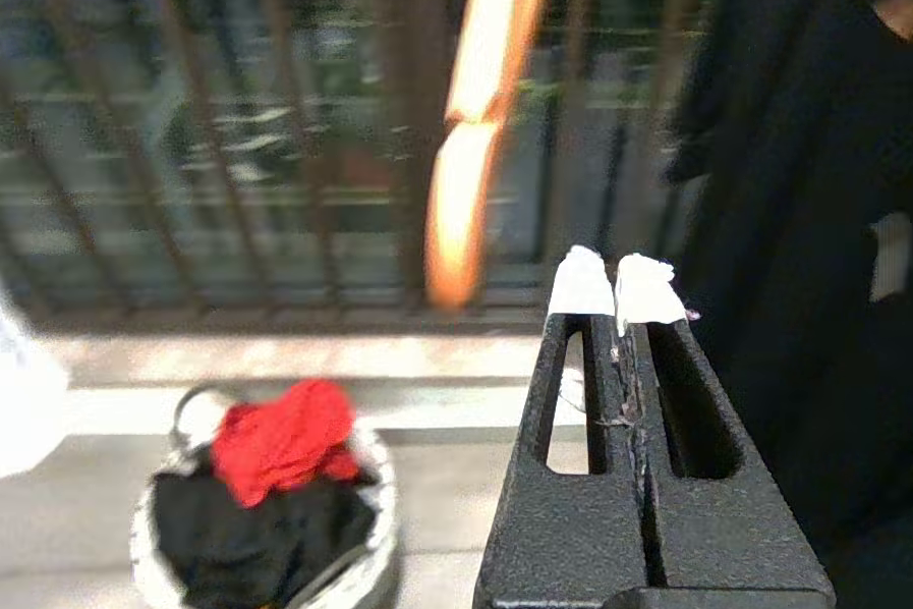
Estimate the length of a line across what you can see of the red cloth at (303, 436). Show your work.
Physical size ≈ 21.4 cm
Opposite edges: (213, 461), (353, 423)
Apparent size = √((353 - 213)² + (461 - 423)²) = 145 px
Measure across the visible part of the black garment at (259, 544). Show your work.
Physical size ≈ 28.0 cm
Opposite edges: (154, 522), (334, 560)
Apparent size = √((334 - 154)² + (560 - 522)²) = 184 px
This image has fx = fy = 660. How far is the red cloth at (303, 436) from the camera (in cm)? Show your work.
Depth = focal length · physical size / apparent size = 660 · 21.4 / 145 = 97.4 cm
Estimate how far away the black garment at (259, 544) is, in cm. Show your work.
Depth = focal length · physical size / apparent size = 660 · 28.0 / 184 = 100.4 cm
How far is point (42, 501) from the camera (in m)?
1.32
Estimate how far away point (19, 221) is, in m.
1.11
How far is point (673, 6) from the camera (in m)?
0.86
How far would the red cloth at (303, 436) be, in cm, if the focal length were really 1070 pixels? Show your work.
Depth = focal length · physical size / apparent size = 1070 · 21.4 / 145 = 157.9 cm
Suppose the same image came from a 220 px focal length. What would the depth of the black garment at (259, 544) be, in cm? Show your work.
Depth = focal length · physical size / apparent size = 220 · 28.0 / 184 = 33.5 cm
